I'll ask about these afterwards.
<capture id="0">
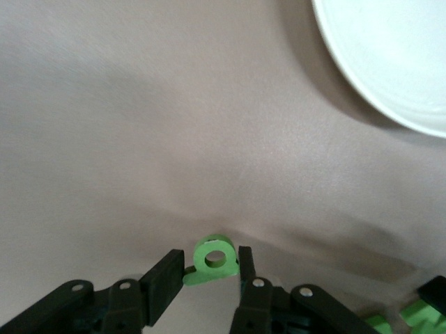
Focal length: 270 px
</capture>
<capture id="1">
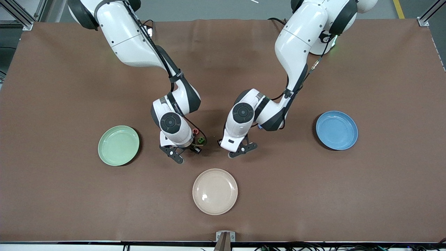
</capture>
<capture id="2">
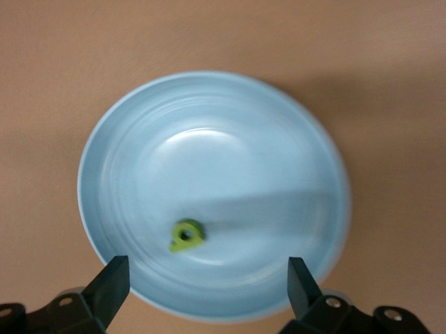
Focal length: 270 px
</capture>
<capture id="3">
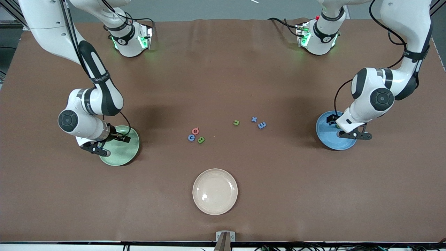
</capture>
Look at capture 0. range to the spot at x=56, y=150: 6.2 in.
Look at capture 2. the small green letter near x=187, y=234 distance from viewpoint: 8.9 in.
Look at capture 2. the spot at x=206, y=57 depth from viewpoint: 7.6 in.
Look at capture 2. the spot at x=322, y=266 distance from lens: 7.9 in.
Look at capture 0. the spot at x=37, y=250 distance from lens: 6.5 in.
